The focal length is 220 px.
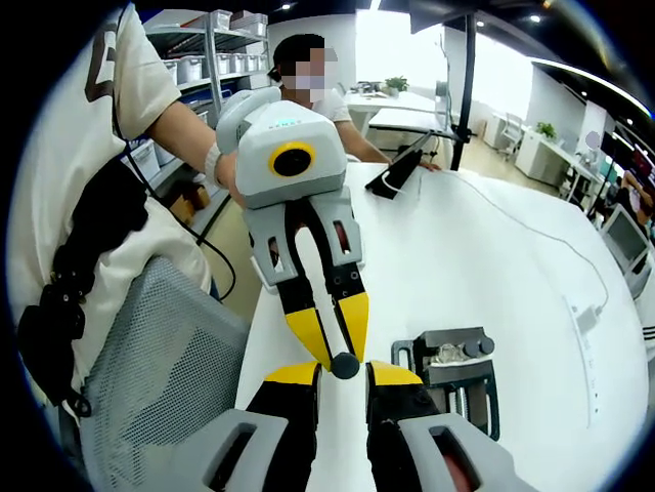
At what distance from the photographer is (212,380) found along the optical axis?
213mm

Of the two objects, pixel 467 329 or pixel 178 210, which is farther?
pixel 178 210

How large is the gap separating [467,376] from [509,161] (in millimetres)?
4461

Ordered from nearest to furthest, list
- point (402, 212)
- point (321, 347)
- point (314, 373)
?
point (314, 373) → point (321, 347) → point (402, 212)

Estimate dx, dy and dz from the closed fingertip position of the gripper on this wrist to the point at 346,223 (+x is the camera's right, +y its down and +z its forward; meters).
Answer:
(0.002, -0.088, 0.033)

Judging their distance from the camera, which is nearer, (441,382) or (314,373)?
(314,373)

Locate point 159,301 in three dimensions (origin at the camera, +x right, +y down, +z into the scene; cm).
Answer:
(-19.5, 4.6, 17.4)

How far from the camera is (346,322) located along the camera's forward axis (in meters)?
0.139

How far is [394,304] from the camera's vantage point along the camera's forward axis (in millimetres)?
286

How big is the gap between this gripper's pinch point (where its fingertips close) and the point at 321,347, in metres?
0.017

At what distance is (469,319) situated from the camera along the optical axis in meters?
0.261

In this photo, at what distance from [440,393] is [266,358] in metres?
0.209

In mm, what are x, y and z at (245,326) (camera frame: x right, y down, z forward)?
(-131, 94, 274)

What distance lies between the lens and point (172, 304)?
0.619 feet

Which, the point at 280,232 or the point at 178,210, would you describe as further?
the point at 178,210

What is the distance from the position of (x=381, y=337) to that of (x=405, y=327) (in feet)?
0.118

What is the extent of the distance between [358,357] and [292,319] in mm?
52

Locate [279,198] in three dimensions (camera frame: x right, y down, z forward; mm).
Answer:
(-42, -44, 149)

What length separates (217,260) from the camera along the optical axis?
1432 mm

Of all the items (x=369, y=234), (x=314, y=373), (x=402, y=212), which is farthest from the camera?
(x=402, y=212)

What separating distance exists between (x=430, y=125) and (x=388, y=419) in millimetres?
768

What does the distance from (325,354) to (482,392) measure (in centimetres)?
19.6

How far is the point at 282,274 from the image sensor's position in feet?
0.470

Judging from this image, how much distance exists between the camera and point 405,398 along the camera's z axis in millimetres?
69

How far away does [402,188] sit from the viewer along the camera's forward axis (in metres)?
0.487

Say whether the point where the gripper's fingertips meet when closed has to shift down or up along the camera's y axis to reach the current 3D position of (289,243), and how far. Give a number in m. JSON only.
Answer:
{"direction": "up", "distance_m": 0.073}

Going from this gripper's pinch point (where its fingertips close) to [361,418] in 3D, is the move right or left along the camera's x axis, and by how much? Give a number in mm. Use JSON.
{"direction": "right", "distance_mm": 22}
